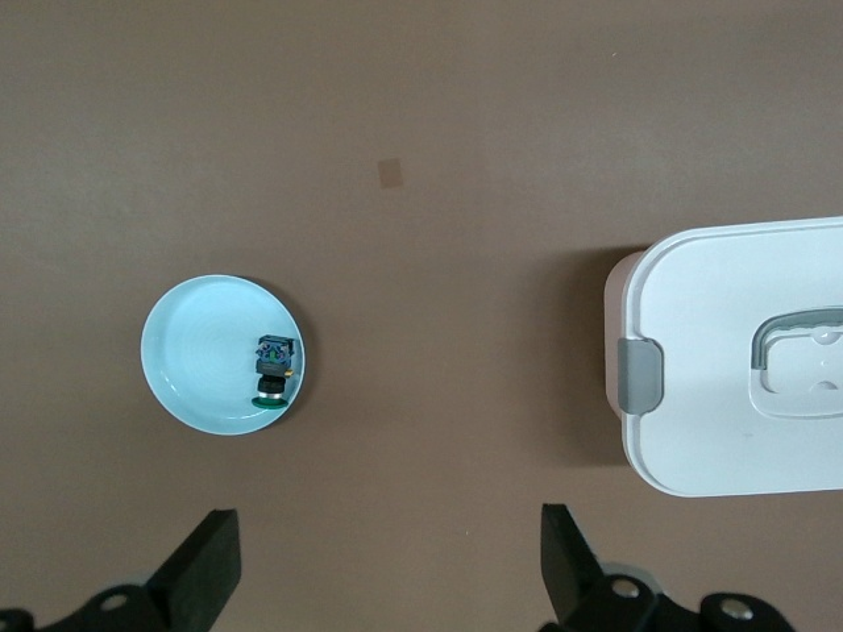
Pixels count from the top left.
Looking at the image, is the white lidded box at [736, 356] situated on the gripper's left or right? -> right
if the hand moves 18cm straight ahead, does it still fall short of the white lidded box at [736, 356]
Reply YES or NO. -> YES
